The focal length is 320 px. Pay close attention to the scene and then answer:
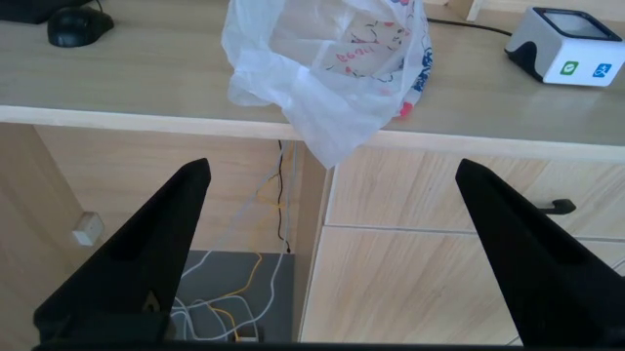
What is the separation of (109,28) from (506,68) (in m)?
0.548

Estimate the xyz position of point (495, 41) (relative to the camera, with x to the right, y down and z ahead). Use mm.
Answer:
(303, -231, 522)

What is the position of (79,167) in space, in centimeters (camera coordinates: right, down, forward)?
(-68.5, -4.0, 93.1)

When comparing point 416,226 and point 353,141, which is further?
point 416,226

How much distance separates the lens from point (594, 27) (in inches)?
16.77

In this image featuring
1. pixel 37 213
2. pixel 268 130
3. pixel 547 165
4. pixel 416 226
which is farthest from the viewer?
pixel 37 213

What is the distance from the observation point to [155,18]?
1.553 feet

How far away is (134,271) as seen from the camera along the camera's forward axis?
0.076 meters

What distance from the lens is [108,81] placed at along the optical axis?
1.078ft

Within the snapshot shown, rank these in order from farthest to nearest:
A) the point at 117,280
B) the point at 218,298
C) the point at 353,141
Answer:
the point at 218,298, the point at 353,141, the point at 117,280

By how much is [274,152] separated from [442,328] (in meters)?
0.584

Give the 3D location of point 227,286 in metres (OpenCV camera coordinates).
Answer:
(-0.303, 0.376, 1.134)

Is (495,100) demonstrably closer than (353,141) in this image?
No

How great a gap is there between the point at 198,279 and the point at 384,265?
88.5cm

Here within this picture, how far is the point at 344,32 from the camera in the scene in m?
0.465

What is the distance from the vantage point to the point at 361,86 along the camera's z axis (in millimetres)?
288

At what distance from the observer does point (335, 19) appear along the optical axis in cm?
45.2

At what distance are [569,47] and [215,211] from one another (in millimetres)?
971

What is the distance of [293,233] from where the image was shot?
109.7 cm

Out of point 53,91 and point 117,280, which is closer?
point 117,280

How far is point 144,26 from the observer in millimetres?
445

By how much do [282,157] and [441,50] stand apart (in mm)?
521

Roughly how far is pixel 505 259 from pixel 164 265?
0.102 meters
